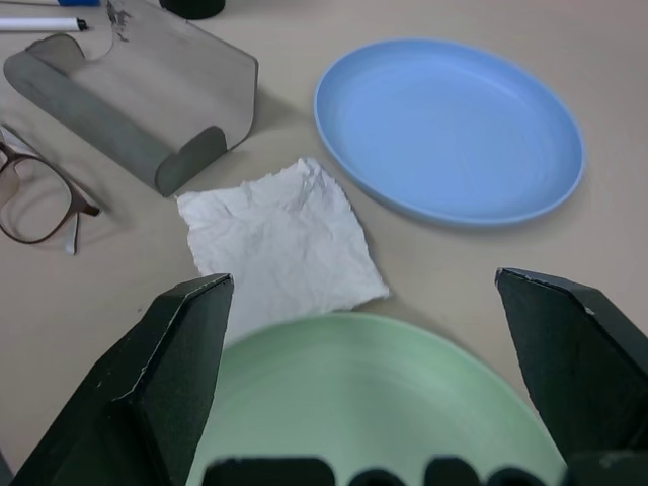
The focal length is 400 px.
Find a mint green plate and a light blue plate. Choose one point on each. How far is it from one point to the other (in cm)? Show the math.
Mint green plate: pixel (356, 390), depth ≈ 19.1 cm
Light blue plate: pixel (439, 127), depth ≈ 29.7 cm
Gap across the image ≈ 17.3 cm
Depth gap = 29.7 - 19.1 = 10.6 cm
Distance = √(gap across the image² + depth gap²) = √(17.3² + 10.6²) = 20.3 cm
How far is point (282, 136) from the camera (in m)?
0.279
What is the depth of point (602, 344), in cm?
6.5
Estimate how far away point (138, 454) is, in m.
0.061
